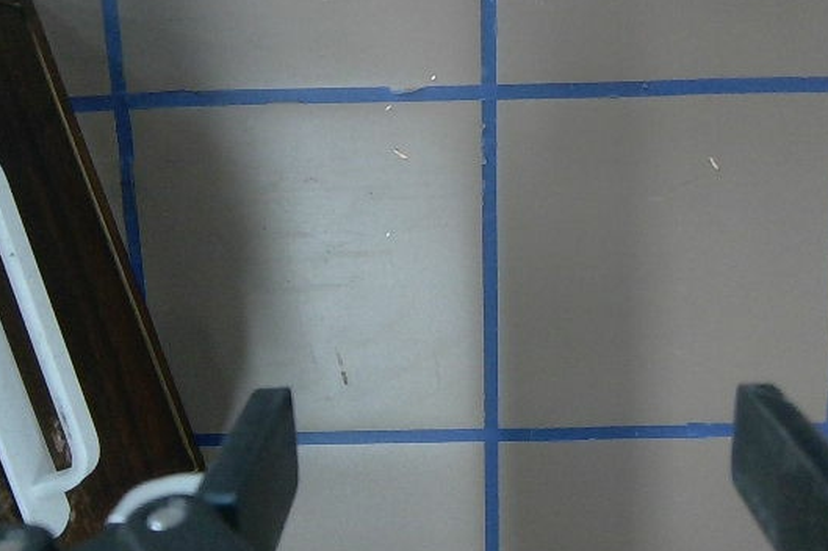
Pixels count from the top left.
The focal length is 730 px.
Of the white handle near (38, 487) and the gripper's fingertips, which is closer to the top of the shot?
The gripper's fingertips are nearer the top of the shot than the white handle near (38, 487).

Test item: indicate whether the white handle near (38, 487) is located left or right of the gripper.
To line up with the white handle near (38, 487), the gripper must shift left.

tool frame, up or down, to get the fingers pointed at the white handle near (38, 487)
In the end effector's frame, pointing straight at the white handle near (38, 487) requires the gripper to move down.

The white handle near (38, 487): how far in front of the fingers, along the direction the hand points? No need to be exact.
Depth-wise, along the approach, the white handle near (38, 487) lies in front of the fingers by 15 centimetres.

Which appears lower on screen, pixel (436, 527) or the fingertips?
Pixel (436, 527) is lower in the image.

